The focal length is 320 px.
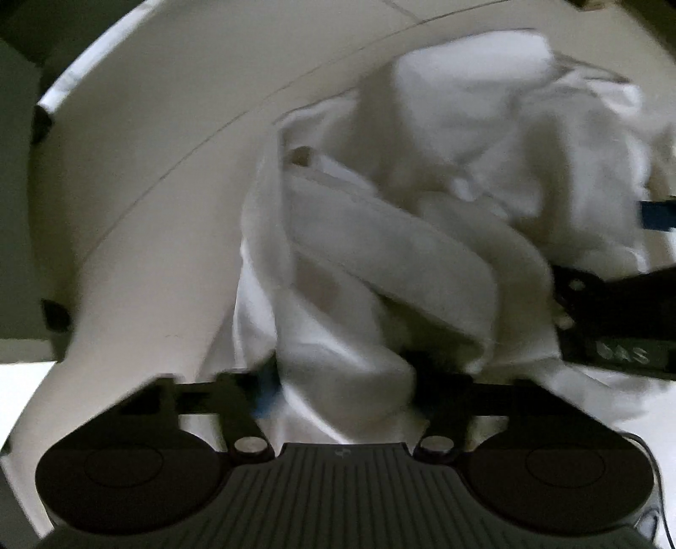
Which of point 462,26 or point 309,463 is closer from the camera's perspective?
point 309,463

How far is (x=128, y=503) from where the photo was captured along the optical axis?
0.035 meters

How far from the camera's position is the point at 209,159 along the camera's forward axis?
19.0 cm

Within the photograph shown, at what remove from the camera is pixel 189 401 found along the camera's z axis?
0.075 meters

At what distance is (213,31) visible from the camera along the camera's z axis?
7.47 inches

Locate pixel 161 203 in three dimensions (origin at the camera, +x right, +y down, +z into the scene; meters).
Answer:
(-0.127, -0.057, 0.189)

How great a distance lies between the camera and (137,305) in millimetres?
186

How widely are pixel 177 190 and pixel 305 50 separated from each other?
0.454 ft

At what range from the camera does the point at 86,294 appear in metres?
0.183

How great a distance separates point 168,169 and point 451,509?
0.767ft

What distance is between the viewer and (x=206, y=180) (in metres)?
0.191

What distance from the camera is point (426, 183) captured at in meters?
0.183

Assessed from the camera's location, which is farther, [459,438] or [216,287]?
[216,287]

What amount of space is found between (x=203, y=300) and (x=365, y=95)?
0.581 ft

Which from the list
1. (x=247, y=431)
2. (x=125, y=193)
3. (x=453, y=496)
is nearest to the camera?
(x=453, y=496)

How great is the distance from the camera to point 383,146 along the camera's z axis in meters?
0.191

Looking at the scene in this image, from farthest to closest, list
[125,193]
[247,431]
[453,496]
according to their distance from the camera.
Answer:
1. [125,193]
2. [247,431]
3. [453,496]

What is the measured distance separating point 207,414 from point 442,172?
0.180 metres

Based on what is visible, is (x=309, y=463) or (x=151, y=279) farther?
(x=151, y=279)

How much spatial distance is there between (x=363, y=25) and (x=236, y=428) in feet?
0.882

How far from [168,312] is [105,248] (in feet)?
0.253

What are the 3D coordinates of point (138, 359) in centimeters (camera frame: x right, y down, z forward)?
(-14.3, 5.3, 18.3)

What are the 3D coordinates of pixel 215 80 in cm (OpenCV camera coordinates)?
(-9.5, -15.1, 18.4)
